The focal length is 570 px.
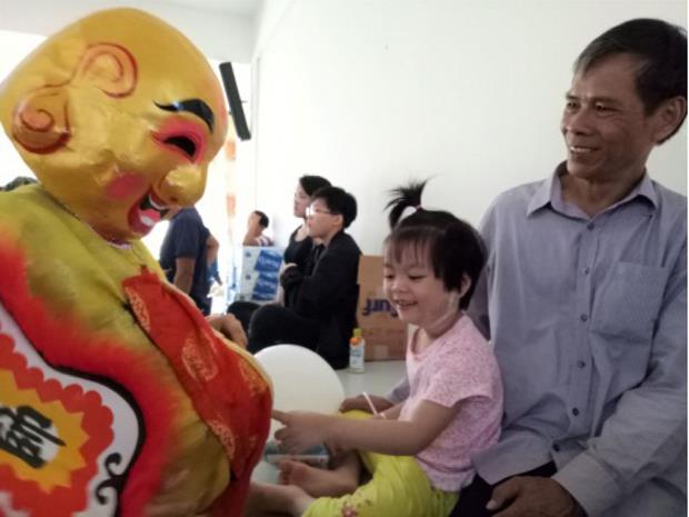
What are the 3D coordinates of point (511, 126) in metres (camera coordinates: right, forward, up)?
(0.46, 1.58, 0.36)

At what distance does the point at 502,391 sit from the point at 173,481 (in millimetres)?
599

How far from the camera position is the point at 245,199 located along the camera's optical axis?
496 centimetres

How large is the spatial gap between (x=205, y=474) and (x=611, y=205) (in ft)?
2.45

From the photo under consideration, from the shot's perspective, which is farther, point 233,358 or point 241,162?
point 241,162

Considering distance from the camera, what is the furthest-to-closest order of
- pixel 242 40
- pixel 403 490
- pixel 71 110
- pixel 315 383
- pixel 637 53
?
pixel 242 40 → pixel 315 383 → pixel 403 490 → pixel 637 53 → pixel 71 110

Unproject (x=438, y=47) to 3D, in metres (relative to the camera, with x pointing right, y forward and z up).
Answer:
(0.32, 1.94, 0.71)

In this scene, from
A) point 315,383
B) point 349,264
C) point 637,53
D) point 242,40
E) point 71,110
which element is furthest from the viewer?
point 242,40

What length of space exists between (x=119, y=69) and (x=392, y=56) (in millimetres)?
1797

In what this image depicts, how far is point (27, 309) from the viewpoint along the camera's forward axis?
612 millimetres

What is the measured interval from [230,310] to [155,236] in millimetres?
1868

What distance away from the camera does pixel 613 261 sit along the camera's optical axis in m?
0.92

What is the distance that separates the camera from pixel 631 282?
89 cm

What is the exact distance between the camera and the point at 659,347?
35.3 inches

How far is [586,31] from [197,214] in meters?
1.79

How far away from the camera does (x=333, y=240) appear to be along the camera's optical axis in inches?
87.4

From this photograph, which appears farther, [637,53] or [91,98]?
[637,53]

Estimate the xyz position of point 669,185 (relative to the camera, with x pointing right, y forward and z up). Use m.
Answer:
(0.63, 1.12, 0.14)

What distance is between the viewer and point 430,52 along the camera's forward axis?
1995 millimetres

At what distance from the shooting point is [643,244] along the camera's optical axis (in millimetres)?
911

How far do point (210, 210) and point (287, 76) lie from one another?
1.45 metres

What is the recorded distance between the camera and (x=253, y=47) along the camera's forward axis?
4.65 m

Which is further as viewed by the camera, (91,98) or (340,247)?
(340,247)
